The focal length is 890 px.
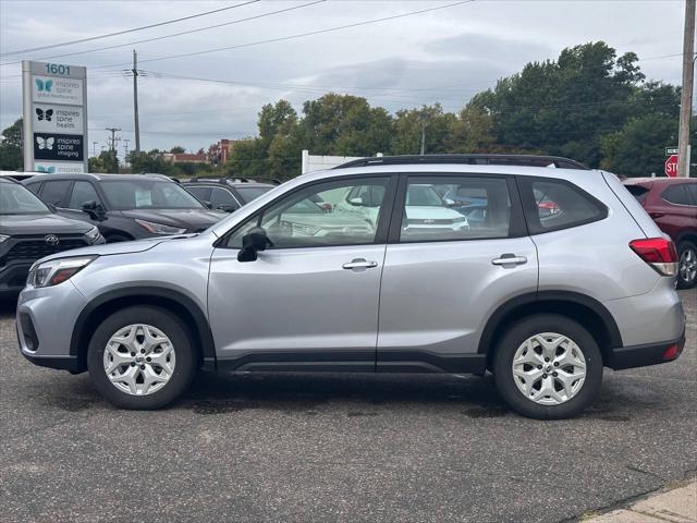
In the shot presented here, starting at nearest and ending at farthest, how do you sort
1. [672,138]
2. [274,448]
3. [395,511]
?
[395,511], [274,448], [672,138]

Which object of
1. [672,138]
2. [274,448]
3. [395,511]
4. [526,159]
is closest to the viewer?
[395,511]

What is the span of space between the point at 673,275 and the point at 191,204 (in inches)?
331

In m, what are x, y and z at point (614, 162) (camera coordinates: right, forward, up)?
(21.23, 71.25, 7.86)

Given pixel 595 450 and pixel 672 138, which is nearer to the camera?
pixel 595 450

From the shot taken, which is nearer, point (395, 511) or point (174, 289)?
point (395, 511)

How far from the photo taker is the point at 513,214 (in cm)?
617

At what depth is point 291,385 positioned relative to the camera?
7.19 metres

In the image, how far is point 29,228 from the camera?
1006cm

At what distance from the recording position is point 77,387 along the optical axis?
702cm

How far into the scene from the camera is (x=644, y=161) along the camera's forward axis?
226 feet

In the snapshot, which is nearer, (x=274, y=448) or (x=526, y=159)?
(x=274, y=448)

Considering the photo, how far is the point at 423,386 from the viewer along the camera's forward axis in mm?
7211

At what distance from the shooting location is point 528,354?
6.07 m

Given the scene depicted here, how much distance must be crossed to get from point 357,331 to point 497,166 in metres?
1.55

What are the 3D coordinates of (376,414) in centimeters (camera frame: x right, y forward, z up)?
(20, 629, -108)

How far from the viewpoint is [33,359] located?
6.28 metres

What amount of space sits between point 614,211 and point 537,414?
1.49m

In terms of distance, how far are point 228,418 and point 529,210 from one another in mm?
2520

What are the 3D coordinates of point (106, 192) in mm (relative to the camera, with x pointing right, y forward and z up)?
(-3436, 12672, 980)

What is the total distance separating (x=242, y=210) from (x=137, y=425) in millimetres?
1635

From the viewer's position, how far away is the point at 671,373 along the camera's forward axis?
7855 mm

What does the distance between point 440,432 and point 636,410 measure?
164 cm
